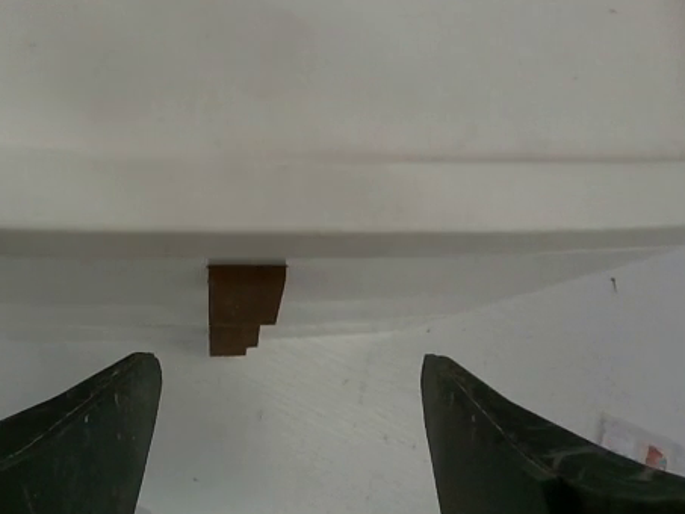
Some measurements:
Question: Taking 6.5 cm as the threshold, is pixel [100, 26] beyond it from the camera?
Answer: Yep

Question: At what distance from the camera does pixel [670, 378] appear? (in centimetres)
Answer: About 41.7 cm

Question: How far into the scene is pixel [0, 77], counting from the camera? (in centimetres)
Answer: About 12.3 cm

